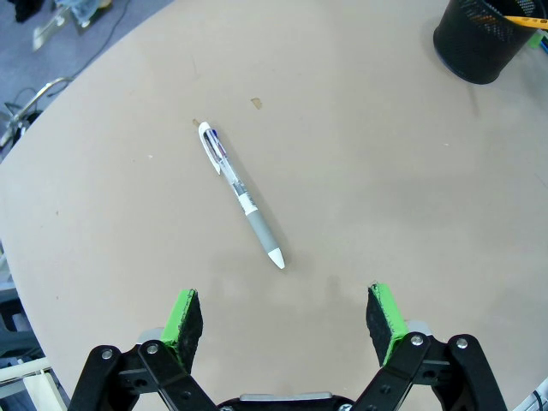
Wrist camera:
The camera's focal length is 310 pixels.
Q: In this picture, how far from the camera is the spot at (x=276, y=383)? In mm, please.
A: 236 millimeters.
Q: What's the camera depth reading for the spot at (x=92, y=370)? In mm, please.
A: 79 millimeters.
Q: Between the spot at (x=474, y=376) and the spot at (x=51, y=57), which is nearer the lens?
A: The spot at (x=474, y=376).
